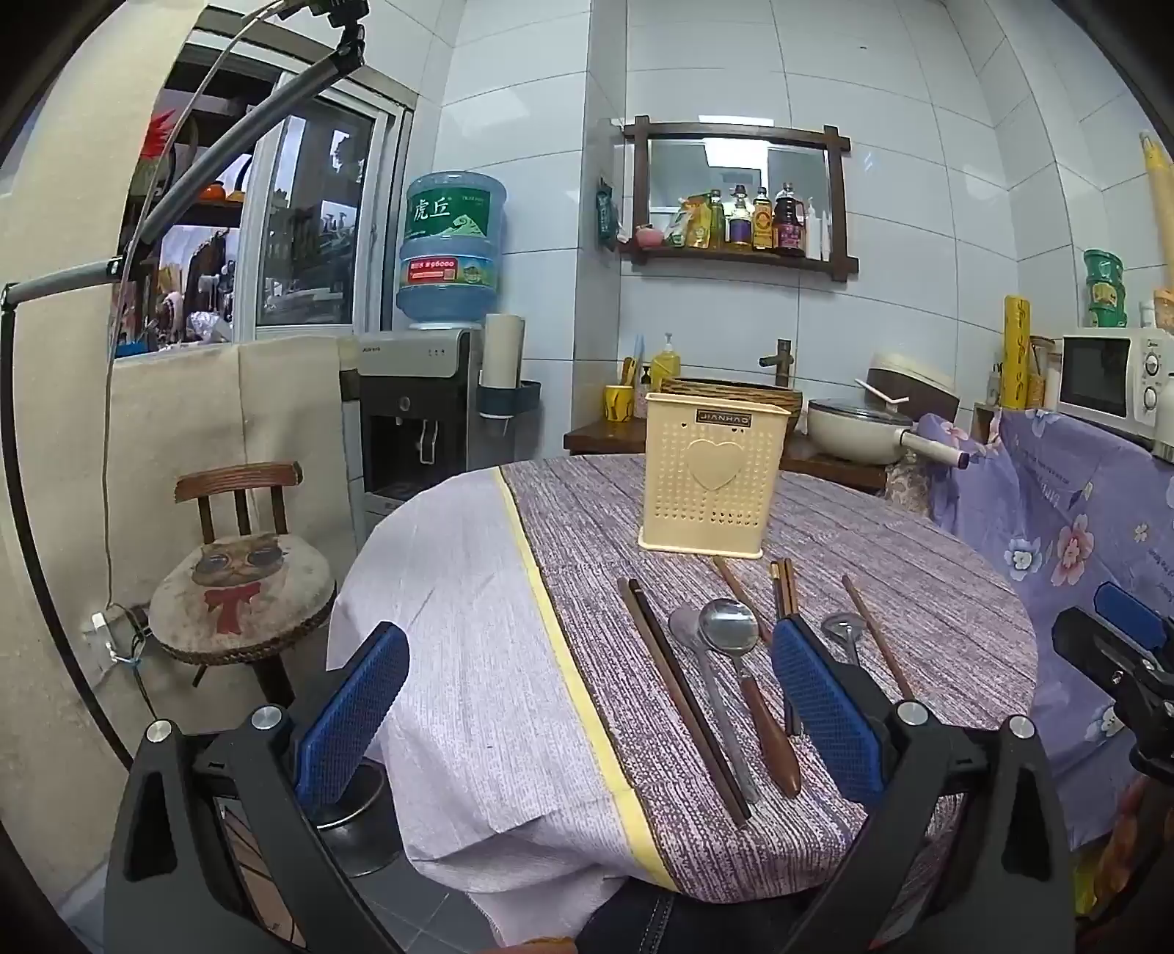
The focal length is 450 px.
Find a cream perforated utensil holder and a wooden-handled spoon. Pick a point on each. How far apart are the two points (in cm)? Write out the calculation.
Cream perforated utensil holder: pixel (710, 478), depth ≈ 42.5 cm
Wooden-handled spoon: pixel (735, 650), depth ≈ 28.6 cm
Offset across the image ≈ 12.4 cm
Depth offset = 42.5 - 28.6 = 13.9 cm
Distance = √(offset across the image² + depth offset²) = √(12.4² + 13.9²) = 18.6 cm
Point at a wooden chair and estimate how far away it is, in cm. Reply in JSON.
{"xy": [243, 580], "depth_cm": 49.7}
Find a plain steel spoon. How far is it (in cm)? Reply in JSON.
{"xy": [718, 708], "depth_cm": 23.7}
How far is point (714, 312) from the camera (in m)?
1.32
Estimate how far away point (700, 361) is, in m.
1.38
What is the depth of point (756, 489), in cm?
42.2
